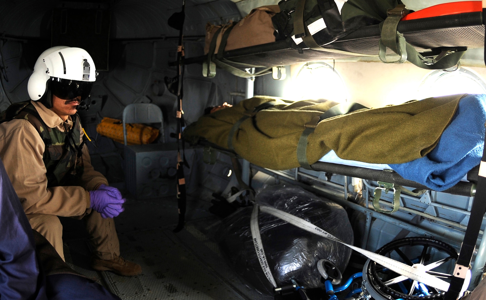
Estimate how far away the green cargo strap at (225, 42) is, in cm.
312.1
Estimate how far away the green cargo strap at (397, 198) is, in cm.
213.1
